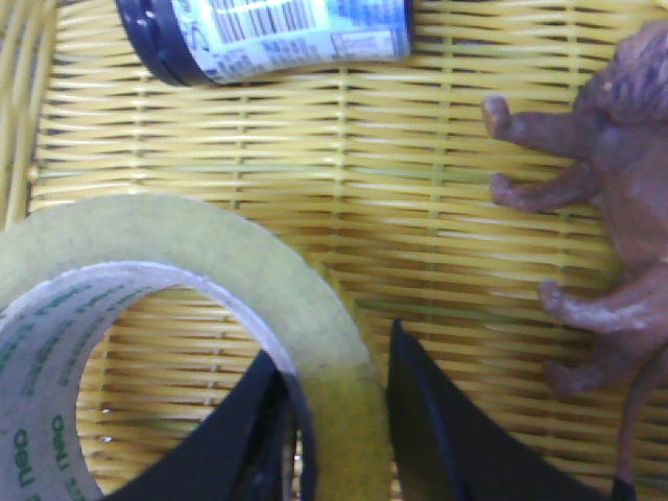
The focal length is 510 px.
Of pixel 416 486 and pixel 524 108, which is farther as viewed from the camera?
pixel 524 108

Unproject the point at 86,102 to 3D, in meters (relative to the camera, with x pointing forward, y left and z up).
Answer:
(0.185, 0.087, 0.048)

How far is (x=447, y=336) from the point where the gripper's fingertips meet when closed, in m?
0.058

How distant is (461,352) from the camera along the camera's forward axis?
16.1cm

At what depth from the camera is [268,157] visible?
0.577 feet

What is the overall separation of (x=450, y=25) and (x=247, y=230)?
4.26 inches

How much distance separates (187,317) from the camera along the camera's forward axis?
173 millimetres

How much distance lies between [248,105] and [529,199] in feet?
0.317

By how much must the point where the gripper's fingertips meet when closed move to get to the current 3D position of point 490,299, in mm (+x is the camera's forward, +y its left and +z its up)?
(46, -47, 13)

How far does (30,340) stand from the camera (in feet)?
0.375

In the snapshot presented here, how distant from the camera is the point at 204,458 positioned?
0.232 ft

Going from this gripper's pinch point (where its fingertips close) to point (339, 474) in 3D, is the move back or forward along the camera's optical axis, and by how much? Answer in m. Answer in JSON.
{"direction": "back", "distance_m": 0.018}

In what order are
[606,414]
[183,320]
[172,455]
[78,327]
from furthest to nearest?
[183,320] → [606,414] → [78,327] → [172,455]

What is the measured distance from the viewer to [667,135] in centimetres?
13.0

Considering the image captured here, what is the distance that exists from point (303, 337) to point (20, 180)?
0.438 ft

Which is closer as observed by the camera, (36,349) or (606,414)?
(36,349)

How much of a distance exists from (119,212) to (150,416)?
91mm

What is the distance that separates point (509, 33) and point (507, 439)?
0.138 meters

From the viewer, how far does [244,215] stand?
0.572 ft

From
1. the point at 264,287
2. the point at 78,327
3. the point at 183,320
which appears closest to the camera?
the point at 264,287

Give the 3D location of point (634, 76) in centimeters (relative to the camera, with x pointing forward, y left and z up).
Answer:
(13.2, -7.7, 4.1)

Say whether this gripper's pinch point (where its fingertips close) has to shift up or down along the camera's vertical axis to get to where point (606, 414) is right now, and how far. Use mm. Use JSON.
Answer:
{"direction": "down", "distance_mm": 20}

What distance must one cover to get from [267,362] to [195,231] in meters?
0.032

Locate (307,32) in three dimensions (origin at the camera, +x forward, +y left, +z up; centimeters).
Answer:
(14.2, 0.6, 5.7)

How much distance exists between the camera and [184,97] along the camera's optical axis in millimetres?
182

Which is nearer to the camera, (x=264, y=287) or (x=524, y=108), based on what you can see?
(x=264, y=287)

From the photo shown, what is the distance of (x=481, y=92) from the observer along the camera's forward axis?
169mm
